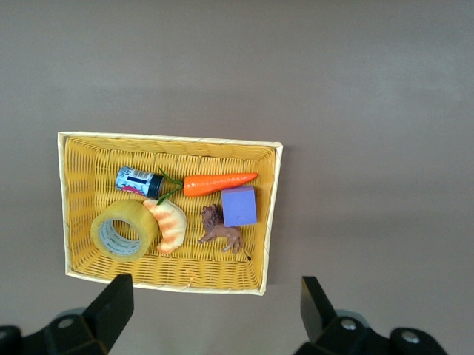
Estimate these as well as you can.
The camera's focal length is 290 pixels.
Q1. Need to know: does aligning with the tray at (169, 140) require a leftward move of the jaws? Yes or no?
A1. Yes

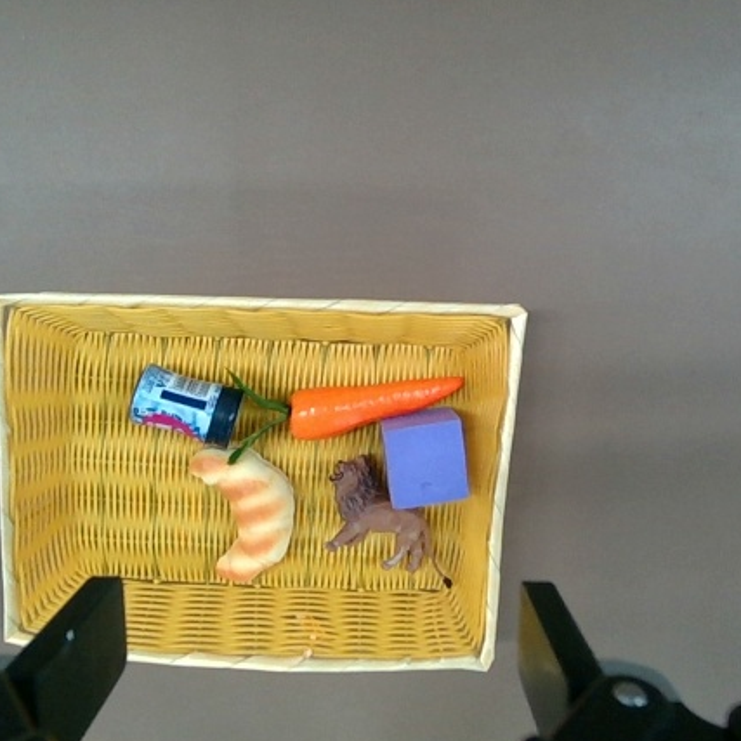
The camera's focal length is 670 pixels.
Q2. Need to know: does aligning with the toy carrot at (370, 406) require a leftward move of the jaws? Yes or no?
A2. No

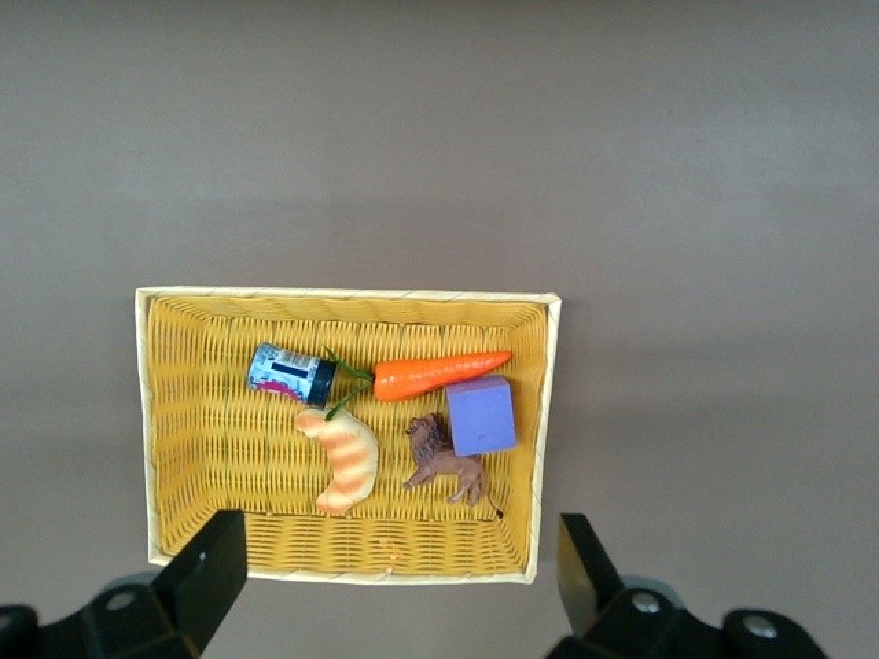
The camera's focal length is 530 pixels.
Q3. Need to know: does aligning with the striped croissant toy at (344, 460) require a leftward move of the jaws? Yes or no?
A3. Yes

